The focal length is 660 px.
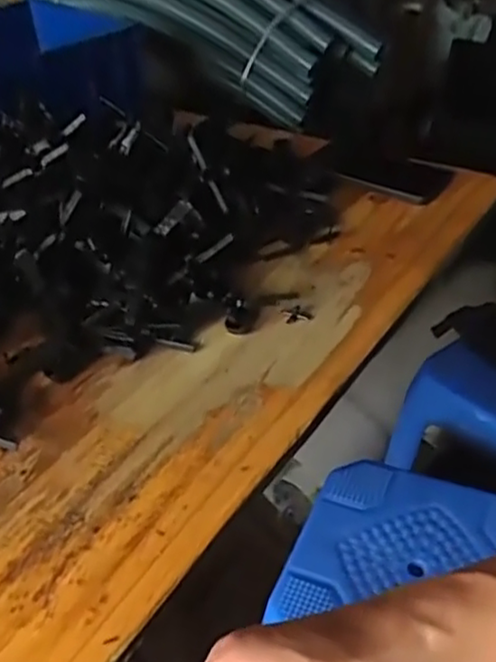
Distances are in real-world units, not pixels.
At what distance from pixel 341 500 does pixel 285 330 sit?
0.917ft

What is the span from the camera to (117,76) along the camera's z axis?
2.844 feet

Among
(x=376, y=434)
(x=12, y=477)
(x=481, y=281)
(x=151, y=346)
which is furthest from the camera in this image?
(x=481, y=281)

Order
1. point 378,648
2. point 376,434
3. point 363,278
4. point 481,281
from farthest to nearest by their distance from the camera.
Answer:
point 481,281 → point 376,434 → point 363,278 → point 378,648

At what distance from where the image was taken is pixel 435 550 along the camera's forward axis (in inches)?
27.99

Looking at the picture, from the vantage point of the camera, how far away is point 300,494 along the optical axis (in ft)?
4.180

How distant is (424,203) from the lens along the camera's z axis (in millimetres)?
757

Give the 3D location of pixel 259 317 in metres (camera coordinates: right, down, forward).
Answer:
(0.011, -0.011, 0.591)

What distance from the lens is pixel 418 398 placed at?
1.033 m

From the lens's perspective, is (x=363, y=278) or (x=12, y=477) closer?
(x=12, y=477)

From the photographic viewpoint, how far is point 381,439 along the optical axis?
52.95 inches

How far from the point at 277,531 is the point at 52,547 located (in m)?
0.821

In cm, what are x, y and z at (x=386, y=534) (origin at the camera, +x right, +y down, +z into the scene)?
(15.8, 23.2, 73.4)

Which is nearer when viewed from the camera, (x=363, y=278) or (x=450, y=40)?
(x=363, y=278)

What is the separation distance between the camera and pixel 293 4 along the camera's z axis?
3.554 ft

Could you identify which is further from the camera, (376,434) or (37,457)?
(376,434)

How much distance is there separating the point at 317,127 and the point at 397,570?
4.056 ft

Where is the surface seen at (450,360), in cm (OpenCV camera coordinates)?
(31.3, 4.6, 102.0)

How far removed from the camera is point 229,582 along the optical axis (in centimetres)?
110.4

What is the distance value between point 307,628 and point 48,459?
10.87 inches

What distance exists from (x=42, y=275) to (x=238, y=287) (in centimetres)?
17.8

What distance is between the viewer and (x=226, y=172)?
0.723 metres

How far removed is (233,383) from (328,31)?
0.775m
